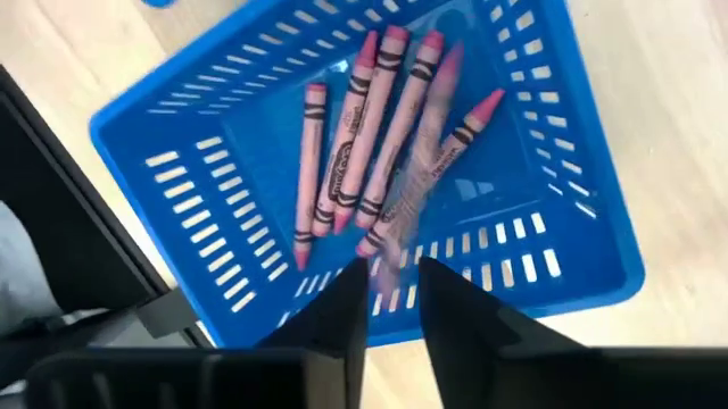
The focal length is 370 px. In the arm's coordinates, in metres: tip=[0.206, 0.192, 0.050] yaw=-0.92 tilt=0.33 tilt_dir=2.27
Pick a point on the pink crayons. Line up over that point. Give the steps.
Pink crayons: pixel (354, 148)
Spot straight below the gripper: (430, 205)
Offset right in the image ≈ -0.031 m
Offset up in the image ≈ 0.024 m
Image right, in the arm's axes = (cos(yaw), sin(yaw)) = (cos(-0.92), sin(-0.92)) = (0.606, -0.796)
Image up, in the arm's axes = (-sin(yaw), cos(yaw)) = (0.796, 0.606)
Move = offset right × image right + offset up × image up = -0.031 × (0.606, -0.796) + 0.024 × (0.796, 0.606) = (0.000, 0.039) m
New position = tip + move = (0.206, 0.192) + (0.000, 0.039) = (0.206, 0.231) m
Distance to move = √(0.000² + 0.039²) = 0.039 m
Lined up before the move (within 0.02 m)? 0.039 ≥ 0.02, so no
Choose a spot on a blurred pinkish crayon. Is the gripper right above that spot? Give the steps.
Blurred pinkish crayon: pixel (423, 170)
Spot straight below the gripper: (430, 205)
Offset right in the image ≈ -0.003 m
Offset up in the image ≈ 0.016 m
Image right, in the arm's axes = (cos(yaw), sin(yaw)) = (cos(-0.92), sin(-0.92)) = (0.606, -0.796)
Image up, in the arm's axes = (-sin(yaw), cos(yaw)) = (0.796, 0.606)
Move = offset right × image right + offset up × image up = -0.003 × (0.606, -0.796) + 0.016 × (0.796, 0.606) = (0.011, 0.012) m
New position = tip + move = (0.206, 0.192) + (0.011, 0.012) = (0.217, 0.204) m
Distance to move = √(0.011² + 0.012²) = 0.016 m
Lined up (within 0.02 m)? 0.016 < 0.02, so yes
